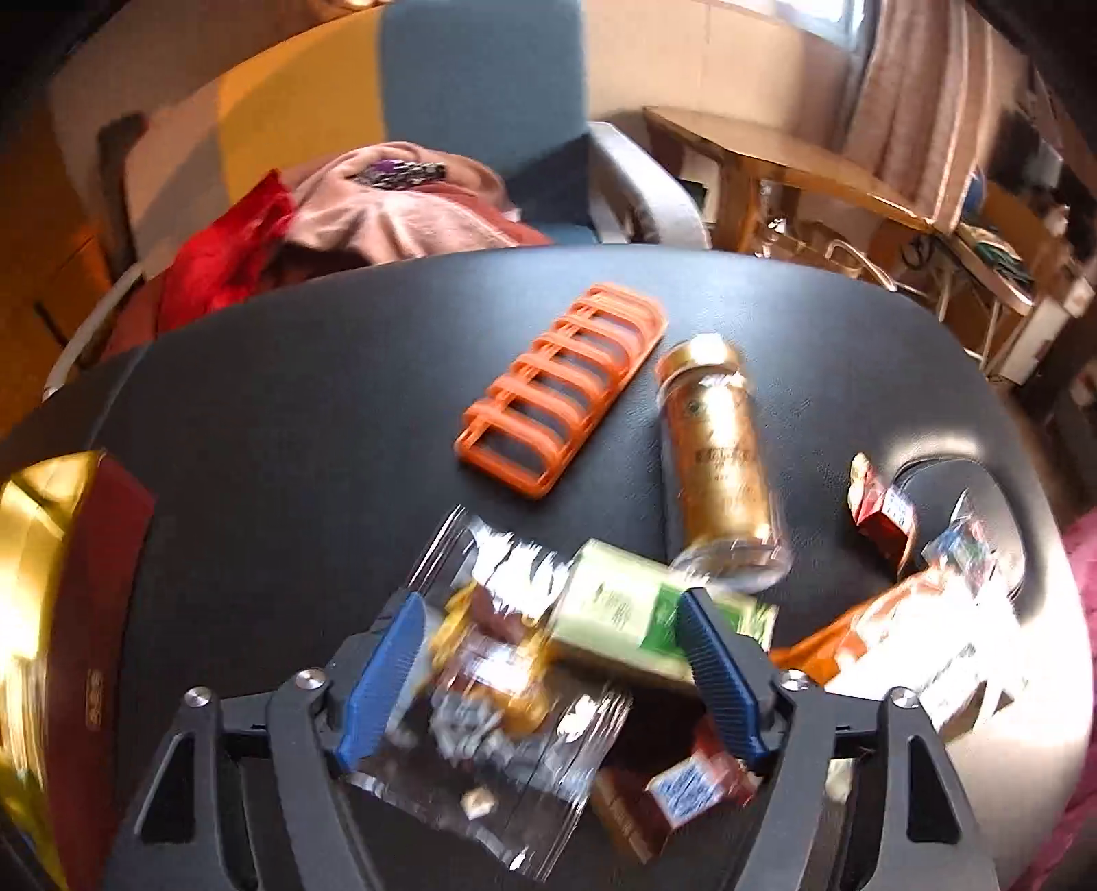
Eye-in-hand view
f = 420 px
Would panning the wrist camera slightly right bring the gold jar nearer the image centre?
yes
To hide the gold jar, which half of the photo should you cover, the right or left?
right
